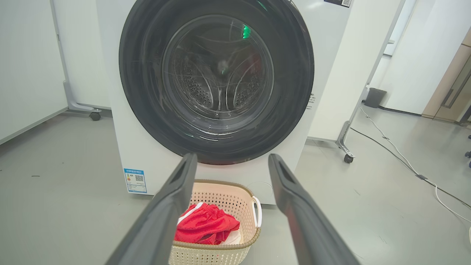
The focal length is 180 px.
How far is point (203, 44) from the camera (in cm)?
42.6
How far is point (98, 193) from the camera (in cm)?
56.0
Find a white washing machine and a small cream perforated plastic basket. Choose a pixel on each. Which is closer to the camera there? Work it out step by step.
White washing machine: at (218, 63), depth ≈ 45.4 cm
Small cream perforated plastic basket: at (229, 195), depth ≈ 56.8 cm
Comparison: 45.4 < 56.8
Closer: white washing machine
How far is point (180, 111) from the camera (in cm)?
48.9
